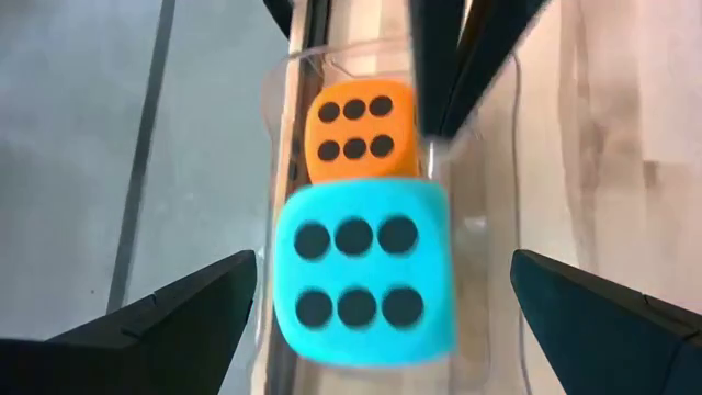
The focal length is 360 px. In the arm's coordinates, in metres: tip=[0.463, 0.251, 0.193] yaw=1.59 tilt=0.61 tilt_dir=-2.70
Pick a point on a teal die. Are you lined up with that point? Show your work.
Teal die: pixel (360, 269)
Where the gripper would land, going straight down: (404, 264)
Error right in the picture ≈ -0.018 m
Error up in the picture ≈ -0.001 m
Picture right, in the arm's axes = (cos(yaw), sin(yaw)) = (cos(1.59), sin(1.59)) = (-0.019, 1.000)
Picture up, in the arm's axes = (-sin(yaw), cos(yaw)) = (-1.000, -0.019)
Move = error right * picture right + error up * picture up = -0.018 * (-0.019, 1.000) + (-0.001) * (-1.000, -0.019) = (0.001, -0.018) m
Goal = tip + move = (0.463, 0.251) + (0.001, -0.018) = (0.464, 0.233) m
Distance to move = sqrt(0.001^2 + (-0.018)^2) = 0.018 m
Lined up (within 0.02 m)? 0.018 < 0.02, so yes
